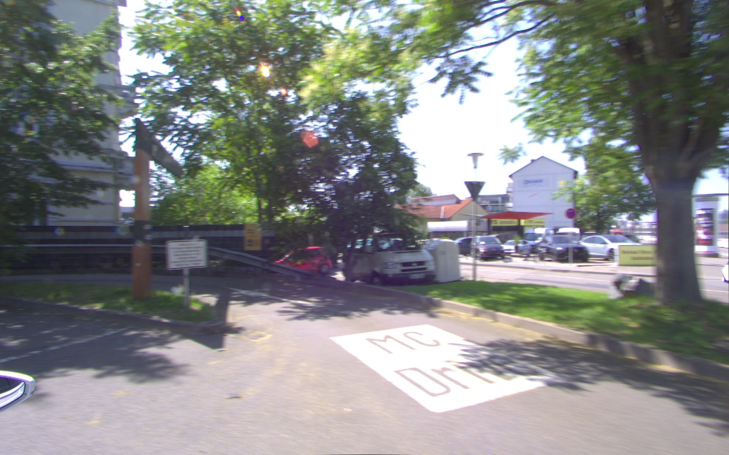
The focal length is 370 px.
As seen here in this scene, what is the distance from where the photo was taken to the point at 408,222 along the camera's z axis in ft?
35.1

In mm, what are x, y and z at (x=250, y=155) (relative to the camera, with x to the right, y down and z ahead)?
(-4315, -2858, 14066)

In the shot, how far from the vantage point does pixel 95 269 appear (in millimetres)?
11954

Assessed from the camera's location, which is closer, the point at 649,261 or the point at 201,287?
the point at 201,287

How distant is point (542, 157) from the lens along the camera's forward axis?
67.2 metres

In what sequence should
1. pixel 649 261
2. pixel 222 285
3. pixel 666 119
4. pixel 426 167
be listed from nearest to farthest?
pixel 666 119, pixel 222 285, pixel 426 167, pixel 649 261

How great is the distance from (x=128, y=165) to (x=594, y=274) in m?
23.6

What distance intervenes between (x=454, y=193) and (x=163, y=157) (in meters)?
59.3

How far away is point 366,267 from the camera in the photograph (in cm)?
1230

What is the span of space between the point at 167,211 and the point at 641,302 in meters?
19.1

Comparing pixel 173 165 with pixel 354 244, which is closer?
pixel 173 165

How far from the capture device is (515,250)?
27.6 m

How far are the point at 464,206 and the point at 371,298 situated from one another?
55752 mm

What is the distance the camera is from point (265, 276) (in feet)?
37.0

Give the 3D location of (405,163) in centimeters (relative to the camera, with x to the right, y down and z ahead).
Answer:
(133, -226, 1232)

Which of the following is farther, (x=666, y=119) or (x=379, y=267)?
(x=379, y=267)

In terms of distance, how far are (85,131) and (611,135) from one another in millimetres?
12220

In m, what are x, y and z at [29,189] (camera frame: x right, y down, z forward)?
(-7.58, -0.98, 8.43)

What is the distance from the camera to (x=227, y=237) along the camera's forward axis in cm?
1277

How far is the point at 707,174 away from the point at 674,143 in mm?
702

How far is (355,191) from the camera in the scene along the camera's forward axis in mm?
10868

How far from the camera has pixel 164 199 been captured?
18.1m

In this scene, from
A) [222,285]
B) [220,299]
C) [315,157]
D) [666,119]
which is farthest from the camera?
[222,285]
